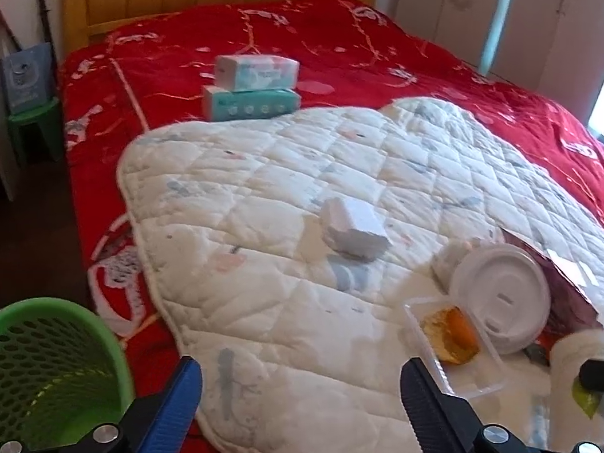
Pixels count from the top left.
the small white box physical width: 68 mm
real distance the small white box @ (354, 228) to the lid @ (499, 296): 134 mm
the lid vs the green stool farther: the green stool
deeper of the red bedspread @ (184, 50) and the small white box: the red bedspread
